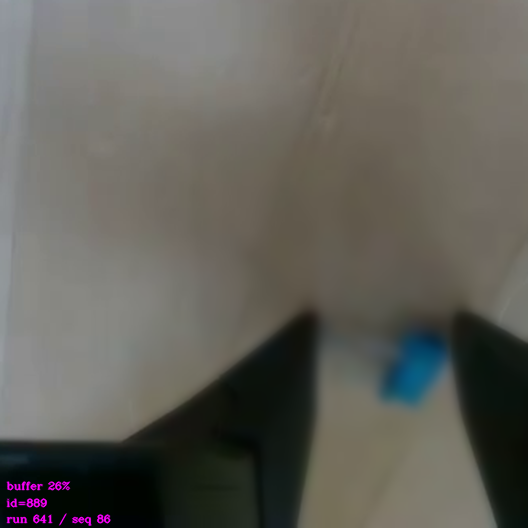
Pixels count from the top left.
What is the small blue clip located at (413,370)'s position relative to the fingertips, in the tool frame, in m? right by 0.010, down by 0.010, forward by 0.002
